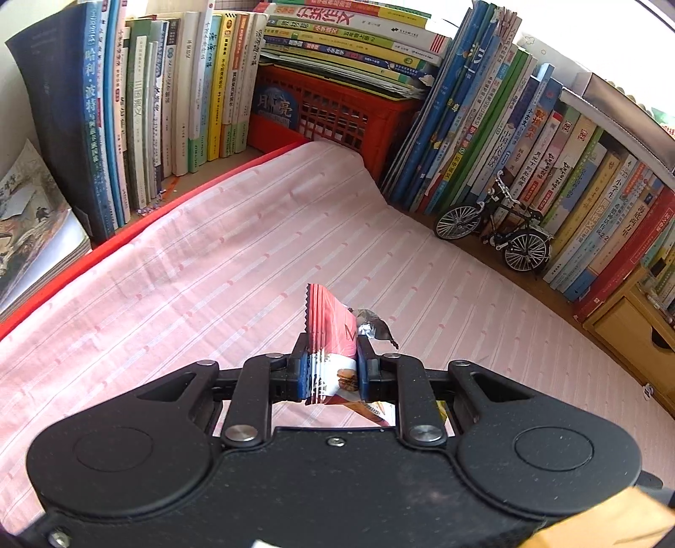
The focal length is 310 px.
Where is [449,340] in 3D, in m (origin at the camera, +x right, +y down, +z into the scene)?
(0.109, 0.071, 0.283)

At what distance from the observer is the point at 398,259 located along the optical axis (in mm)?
342

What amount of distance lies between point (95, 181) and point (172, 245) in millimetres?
103

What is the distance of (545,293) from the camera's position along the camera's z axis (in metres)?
0.371

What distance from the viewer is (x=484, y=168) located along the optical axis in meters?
0.354

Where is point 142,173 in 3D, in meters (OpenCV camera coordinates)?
(-0.215, -0.104, 0.294)

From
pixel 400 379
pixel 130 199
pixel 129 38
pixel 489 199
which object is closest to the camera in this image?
pixel 400 379

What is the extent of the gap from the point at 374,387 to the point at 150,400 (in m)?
0.070

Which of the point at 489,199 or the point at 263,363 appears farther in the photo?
the point at 489,199

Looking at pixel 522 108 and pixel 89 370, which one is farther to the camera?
pixel 522 108

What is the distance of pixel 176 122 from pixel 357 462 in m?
0.394

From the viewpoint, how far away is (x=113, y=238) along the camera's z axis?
22.3 centimetres

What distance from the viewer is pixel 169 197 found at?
34.5 centimetres

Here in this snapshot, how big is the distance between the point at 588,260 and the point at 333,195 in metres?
0.363

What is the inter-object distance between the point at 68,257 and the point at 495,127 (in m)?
0.464

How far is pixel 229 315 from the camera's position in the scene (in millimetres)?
254

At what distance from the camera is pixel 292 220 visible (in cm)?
34.6

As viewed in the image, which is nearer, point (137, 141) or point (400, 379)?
point (400, 379)

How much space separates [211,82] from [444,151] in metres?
0.302

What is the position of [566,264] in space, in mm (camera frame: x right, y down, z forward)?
(326, -1, 358)

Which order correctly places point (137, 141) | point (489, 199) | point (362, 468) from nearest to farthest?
point (362, 468)
point (137, 141)
point (489, 199)

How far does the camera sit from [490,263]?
378 millimetres

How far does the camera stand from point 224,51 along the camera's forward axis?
0.303 metres
